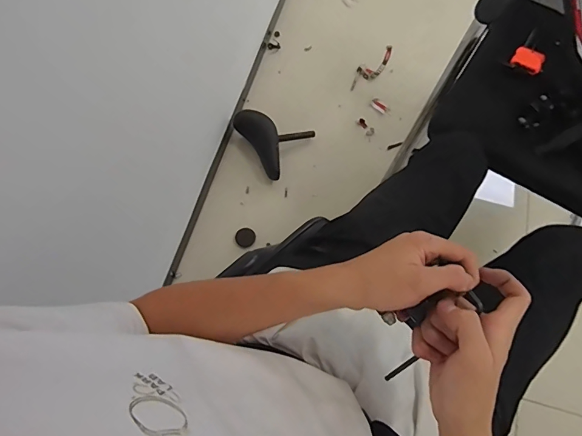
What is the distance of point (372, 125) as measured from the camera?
1.289m

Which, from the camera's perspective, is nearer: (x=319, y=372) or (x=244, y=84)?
(x=319, y=372)

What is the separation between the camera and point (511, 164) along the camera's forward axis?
2.503 feet

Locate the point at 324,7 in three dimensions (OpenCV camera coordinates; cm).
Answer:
(12.1, -77.0, 150.3)

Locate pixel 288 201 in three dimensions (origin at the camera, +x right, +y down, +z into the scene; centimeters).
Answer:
(-0.8, -4.7, 119.6)

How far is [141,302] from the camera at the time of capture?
1.393ft

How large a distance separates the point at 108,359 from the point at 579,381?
1.166 metres

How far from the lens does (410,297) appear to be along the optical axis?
34.8 cm

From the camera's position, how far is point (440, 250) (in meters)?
0.363

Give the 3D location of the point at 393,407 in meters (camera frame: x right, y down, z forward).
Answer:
(0.107, 0.199, 0.430)

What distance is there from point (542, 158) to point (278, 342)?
617 mm

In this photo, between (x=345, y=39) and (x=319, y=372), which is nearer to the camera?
(x=319, y=372)

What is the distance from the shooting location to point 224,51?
1.042 m

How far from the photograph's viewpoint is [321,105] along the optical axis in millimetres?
1316

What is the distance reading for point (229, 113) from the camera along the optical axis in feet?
3.953

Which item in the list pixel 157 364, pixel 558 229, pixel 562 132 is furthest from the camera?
pixel 562 132

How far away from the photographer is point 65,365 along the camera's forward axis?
0.824ft

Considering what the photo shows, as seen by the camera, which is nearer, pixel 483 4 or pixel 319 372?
pixel 319 372

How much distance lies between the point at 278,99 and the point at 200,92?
0.338 m

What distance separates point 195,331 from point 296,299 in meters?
0.102

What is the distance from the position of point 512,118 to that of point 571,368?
2.265 feet

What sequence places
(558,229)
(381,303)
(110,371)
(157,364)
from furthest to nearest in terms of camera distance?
(558,229) → (381,303) → (157,364) → (110,371)

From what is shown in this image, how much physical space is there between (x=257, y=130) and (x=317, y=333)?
855mm
